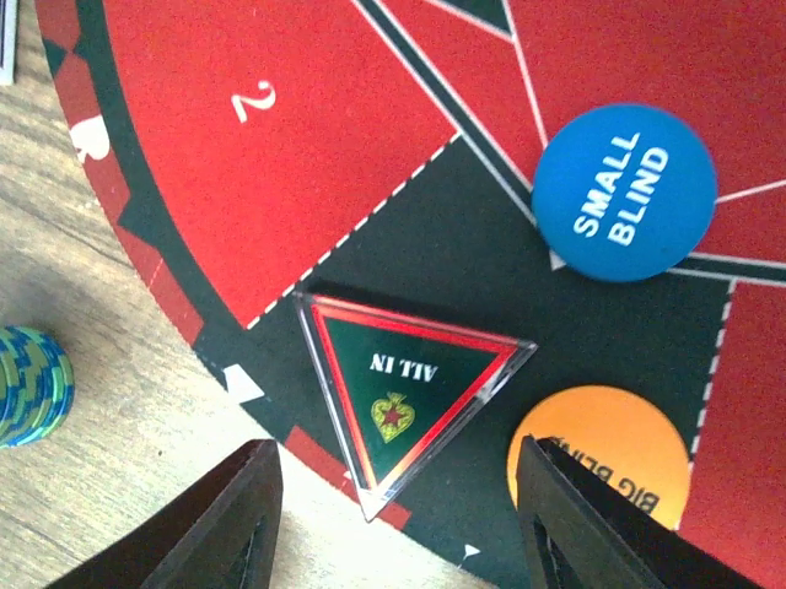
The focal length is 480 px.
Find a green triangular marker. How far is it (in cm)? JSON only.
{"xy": [405, 379], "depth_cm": 14.1}
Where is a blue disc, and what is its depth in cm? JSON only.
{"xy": [626, 183], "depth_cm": 13.1}
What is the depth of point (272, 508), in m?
0.090
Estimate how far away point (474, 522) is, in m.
0.141
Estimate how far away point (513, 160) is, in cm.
13.9
